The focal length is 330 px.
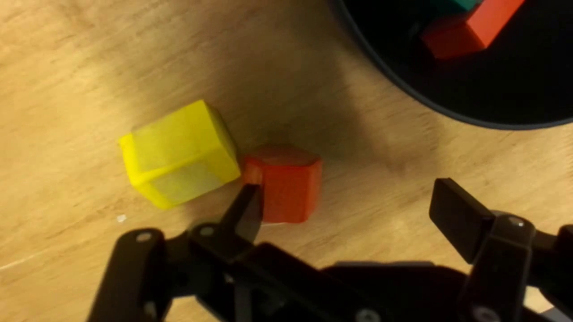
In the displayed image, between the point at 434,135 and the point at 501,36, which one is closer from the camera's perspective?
the point at 501,36

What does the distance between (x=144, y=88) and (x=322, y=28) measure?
91 mm

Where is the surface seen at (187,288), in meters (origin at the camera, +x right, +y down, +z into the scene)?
(-0.034, 0.043, 0.112)

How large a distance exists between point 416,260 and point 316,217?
0.08m

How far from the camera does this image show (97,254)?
183 millimetres

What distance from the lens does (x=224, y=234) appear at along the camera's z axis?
0.11 m

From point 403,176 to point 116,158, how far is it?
15.8cm

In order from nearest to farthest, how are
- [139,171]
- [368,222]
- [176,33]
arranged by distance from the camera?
[139,171] → [176,33] → [368,222]

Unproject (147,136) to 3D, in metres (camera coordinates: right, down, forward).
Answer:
(-0.059, -0.011, 0.137)

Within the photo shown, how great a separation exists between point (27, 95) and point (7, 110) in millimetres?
12

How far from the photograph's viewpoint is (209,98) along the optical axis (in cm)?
16.4

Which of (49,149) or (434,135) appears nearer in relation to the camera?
(49,149)

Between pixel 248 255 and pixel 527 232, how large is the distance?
0.09m

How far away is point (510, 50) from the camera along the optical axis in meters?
0.15

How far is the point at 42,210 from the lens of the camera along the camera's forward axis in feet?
0.56

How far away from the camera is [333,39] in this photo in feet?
0.54

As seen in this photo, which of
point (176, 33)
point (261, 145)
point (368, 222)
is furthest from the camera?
point (368, 222)

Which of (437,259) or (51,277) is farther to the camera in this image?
(437,259)

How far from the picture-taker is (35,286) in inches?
7.25

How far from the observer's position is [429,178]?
0.20m

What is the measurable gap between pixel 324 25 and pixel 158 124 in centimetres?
9.1

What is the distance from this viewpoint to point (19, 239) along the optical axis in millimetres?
174

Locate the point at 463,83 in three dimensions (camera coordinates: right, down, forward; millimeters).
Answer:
(77, -35, 144)
